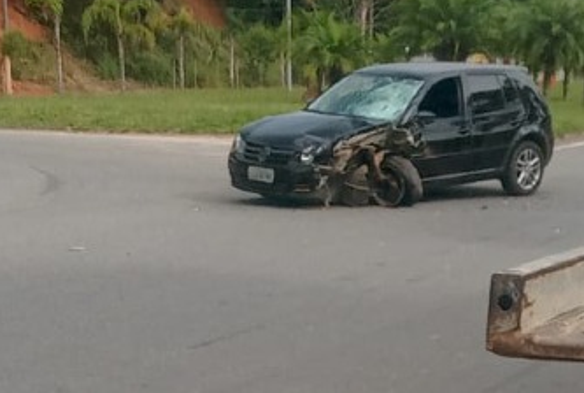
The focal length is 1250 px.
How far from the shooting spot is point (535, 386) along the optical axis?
21.8ft

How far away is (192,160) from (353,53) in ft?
47.8

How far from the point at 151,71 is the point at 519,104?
35901 mm

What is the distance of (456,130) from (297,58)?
19.5 m

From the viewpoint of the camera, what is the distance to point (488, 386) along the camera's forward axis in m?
6.63

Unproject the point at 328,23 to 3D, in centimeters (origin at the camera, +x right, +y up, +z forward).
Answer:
(100, 467, 3375)

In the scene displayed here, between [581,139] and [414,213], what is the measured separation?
43.6 ft

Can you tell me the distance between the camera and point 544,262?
3011 millimetres

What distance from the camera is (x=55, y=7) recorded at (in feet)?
143

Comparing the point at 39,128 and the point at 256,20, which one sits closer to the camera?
the point at 39,128

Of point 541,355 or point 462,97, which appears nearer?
point 541,355

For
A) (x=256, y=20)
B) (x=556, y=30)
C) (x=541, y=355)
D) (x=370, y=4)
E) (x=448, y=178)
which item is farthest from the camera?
(x=256, y=20)

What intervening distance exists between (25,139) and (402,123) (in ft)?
38.7

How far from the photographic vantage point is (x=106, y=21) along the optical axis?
47.5 m

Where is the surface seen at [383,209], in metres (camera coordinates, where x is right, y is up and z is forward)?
(1.03, -0.15, 14.05)

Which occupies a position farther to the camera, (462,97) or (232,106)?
(232,106)

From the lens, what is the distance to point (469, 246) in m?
11.5

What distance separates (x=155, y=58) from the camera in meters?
50.8

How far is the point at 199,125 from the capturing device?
85.4 ft

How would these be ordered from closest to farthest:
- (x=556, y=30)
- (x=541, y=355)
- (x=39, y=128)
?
(x=541, y=355) → (x=39, y=128) → (x=556, y=30)

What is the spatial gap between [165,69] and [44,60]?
5.78m

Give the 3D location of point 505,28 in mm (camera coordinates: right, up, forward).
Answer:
(6283, 4922, 36406)

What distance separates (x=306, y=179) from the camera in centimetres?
1368
